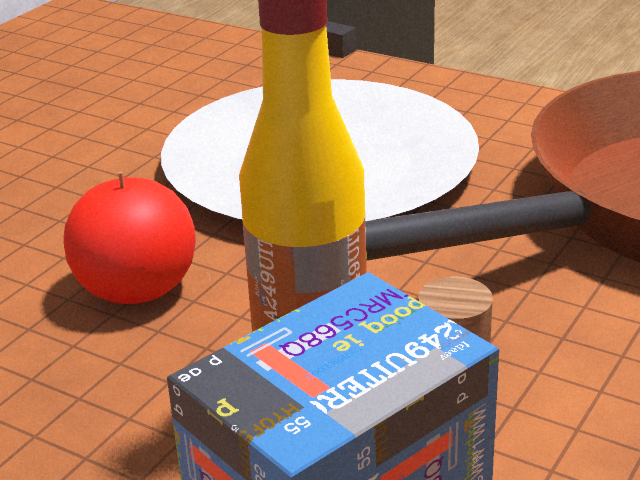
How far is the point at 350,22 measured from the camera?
2233 mm

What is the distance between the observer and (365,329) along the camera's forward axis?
0.412m

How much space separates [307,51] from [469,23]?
2.462 metres

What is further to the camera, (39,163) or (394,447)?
(39,163)

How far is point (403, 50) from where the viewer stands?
2.462 metres

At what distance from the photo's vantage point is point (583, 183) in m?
0.809

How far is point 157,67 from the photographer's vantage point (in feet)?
3.350

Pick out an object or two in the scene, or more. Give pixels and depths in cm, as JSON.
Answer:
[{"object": "bottle", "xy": [299, 171], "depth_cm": 52.9}]

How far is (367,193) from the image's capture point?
2.655 ft

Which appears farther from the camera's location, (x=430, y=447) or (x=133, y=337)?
(x=133, y=337)

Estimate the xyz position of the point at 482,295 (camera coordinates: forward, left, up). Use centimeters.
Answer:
(60.8, -8.5, -2.9)

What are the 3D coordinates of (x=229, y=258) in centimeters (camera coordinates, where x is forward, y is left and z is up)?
(75.2, 5.8, -1.2)

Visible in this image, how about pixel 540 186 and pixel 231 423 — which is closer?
pixel 231 423

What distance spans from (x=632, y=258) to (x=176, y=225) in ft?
0.933

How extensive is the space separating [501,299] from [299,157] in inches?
8.78

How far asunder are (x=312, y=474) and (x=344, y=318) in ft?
0.247

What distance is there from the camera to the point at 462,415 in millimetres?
401

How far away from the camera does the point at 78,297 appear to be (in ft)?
2.365
